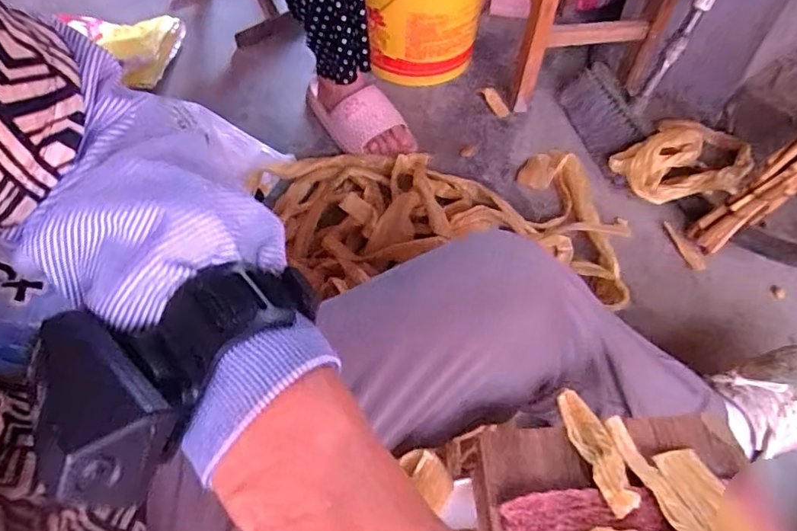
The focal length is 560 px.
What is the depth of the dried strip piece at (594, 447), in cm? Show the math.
Opposite edges: (563, 391), (632, 510)
Actual span ~ 8.1 cm
Span in pixels = sqrt((632 - 563)**2 + (510 - 391)**2) = 138 px
Distance from the camera = focal length * actual span / span in pixels = 560 * 8.1 / 138 = 32.9 cm
